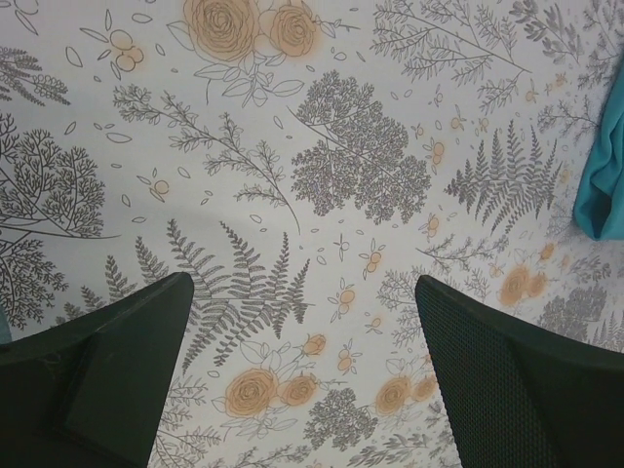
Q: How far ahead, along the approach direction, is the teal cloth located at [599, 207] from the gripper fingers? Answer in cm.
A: Approx. 20.7 centimeters
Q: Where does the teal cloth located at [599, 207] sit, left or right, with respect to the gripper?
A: Right
